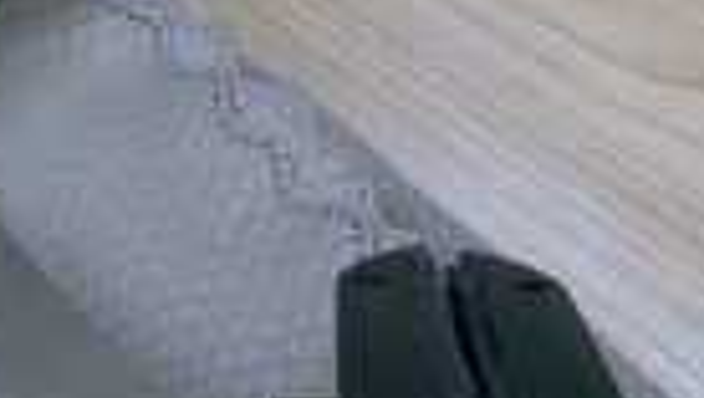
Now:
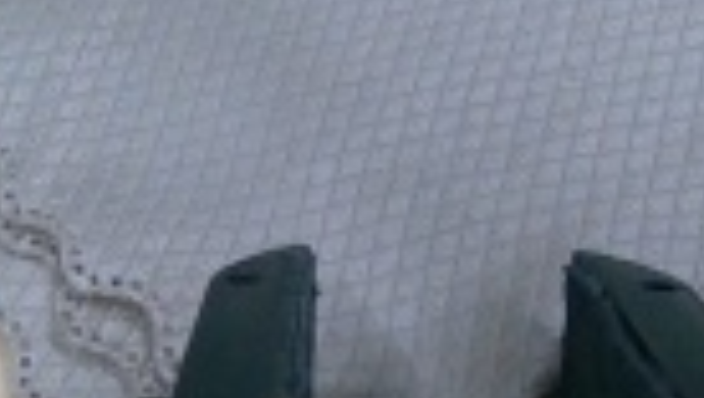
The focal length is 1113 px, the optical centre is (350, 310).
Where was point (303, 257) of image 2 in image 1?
on the gripper
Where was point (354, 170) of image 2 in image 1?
out of view
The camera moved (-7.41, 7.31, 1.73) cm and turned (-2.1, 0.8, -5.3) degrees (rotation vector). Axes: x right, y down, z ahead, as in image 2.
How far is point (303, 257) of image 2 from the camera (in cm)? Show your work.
In image 1: it moves with the camera, so can't triangulate
Depth by eye ≈ 9.2 cm
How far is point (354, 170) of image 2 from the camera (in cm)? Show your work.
In image 1: out of view, so can't triangulate
Depth by eye ≈ 11.2 cm
